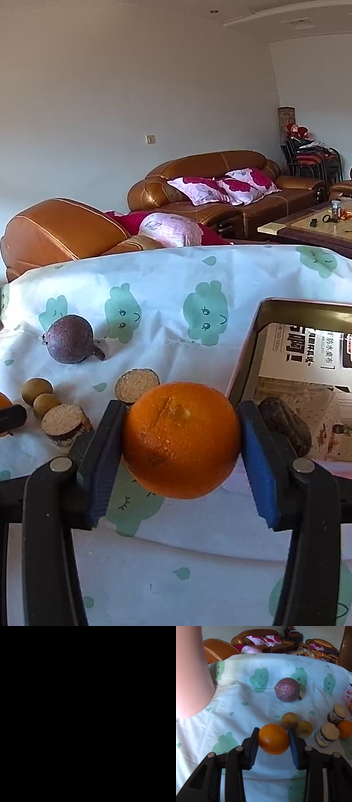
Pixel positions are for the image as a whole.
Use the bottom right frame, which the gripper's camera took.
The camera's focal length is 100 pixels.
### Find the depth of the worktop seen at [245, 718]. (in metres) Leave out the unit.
0.154

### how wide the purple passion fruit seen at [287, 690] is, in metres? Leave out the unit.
0.046

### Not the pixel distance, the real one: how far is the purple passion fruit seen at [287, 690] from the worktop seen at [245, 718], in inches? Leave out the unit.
3.4

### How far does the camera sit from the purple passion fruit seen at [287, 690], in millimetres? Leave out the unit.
164

